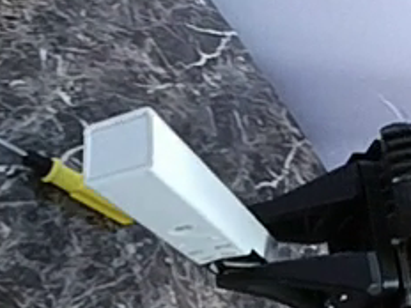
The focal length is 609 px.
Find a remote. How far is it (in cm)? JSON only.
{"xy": [160, 184], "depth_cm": 21.5}
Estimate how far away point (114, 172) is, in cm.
21.3
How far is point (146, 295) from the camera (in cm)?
45.3
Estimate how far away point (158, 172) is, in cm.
20.8
